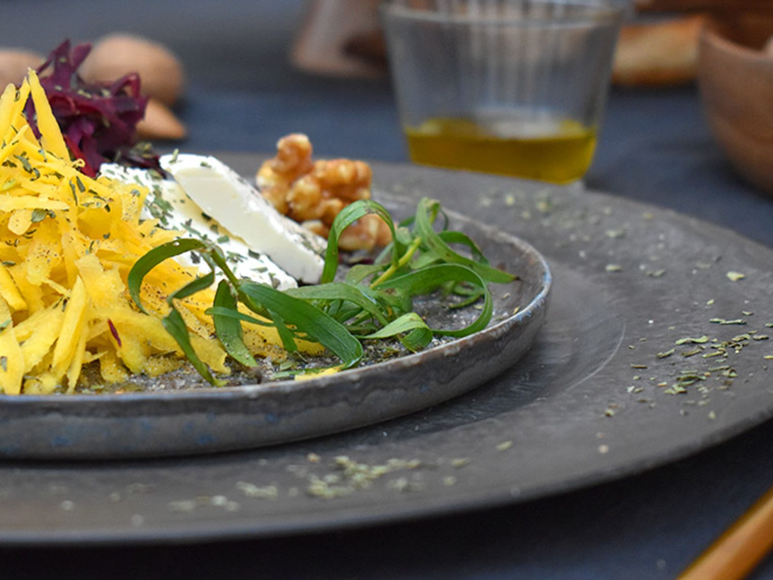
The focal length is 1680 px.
Give an estimate of the overall length of the tarragon sprig at [331, 298]. I need it in inches. A rough figure will do. 4 inches
Can you see whether the walnut half at [321, 191] or the tarragon sprig at [331, 298] is farther from the camera? the walnut half
Tell me how far into the scene the feta cheese slice at [198, 226] sits, measured from the camera. I need it in inches. A rough figure will do. 18 inches
Let me check the distance from the walnut half at [321, 191] to the tarragon sprig at [331, 298]. I need it in inches. A rough figure will do. 4 inches
